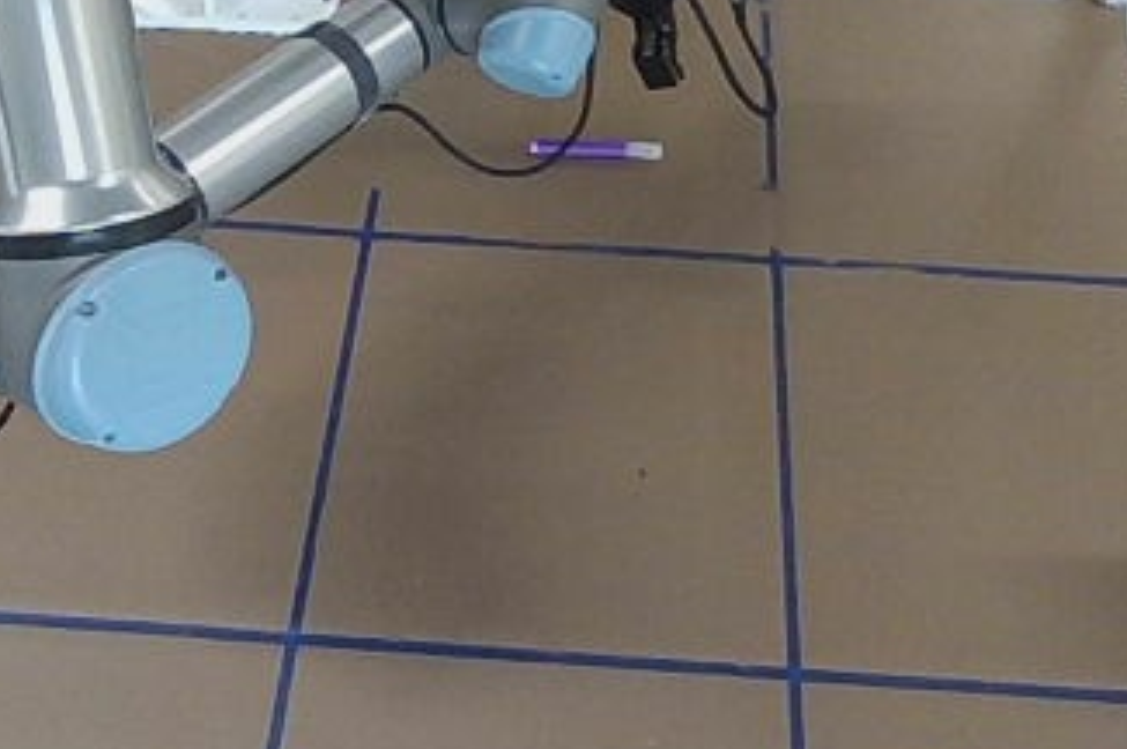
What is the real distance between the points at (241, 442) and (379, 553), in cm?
16.5
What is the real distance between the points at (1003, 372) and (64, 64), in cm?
86.9
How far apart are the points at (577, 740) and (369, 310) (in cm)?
43.7
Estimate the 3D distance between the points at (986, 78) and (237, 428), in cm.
86.5
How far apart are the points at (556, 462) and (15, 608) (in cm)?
45.9
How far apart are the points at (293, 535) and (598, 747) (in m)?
0.306
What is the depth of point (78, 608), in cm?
103.7
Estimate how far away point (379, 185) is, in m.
1.294
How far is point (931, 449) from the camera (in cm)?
112.1
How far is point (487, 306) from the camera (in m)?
1.203
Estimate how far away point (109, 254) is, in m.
0.648
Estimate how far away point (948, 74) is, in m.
1.385
